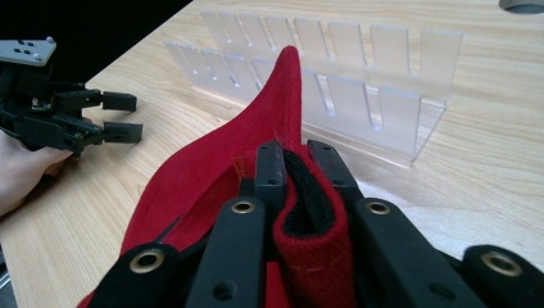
Find the distance between the rack at (358, 82) and the camera. Measure in inches. A rough figure will do. Number only.

7

